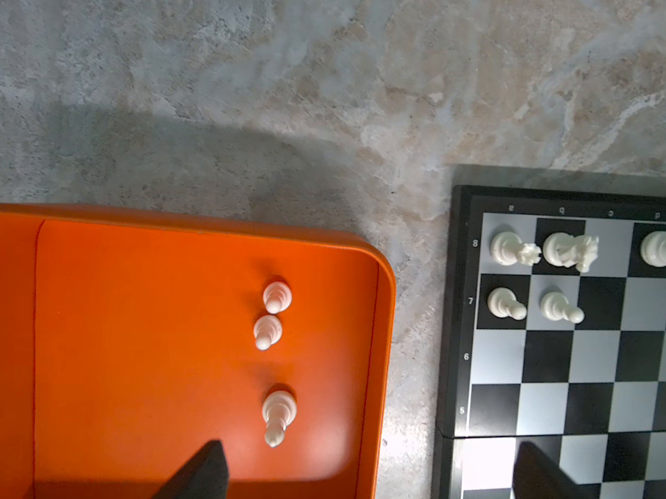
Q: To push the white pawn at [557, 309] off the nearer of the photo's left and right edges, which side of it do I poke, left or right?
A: Left.
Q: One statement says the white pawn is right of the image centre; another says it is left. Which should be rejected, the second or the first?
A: The second.
